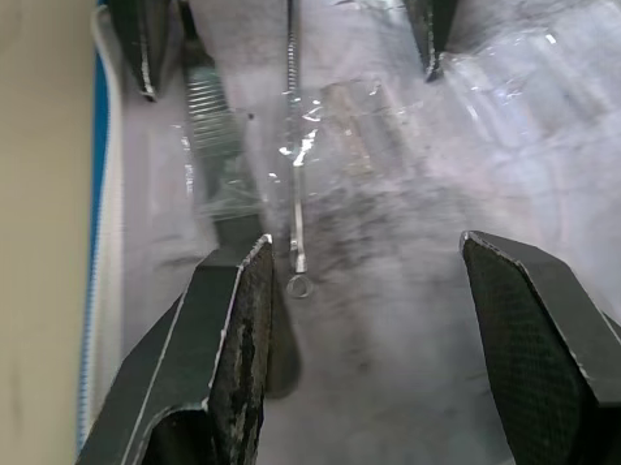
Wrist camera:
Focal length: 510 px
Input: What's the length of the vector from the spot at pixel column 229, row 383 to the spot at pixel column 384, row 24, in inches? Leave out the unit.
Output: 4.3
Input: Please give distance of the spot at pixel column 330, row 209 from the spot at pixel column 471, row 215. (in inches) Leave out the unit.
Output: 1.2
Input: I'd like the distance from the camera to the spot at pixel column 365, row 262. (in inches) Leave out the unit.
Output: 4.1
Input: What is the depth value of the spot at pixel column 229, row 383, in inches? Leave out the unit.
Output: 2.5
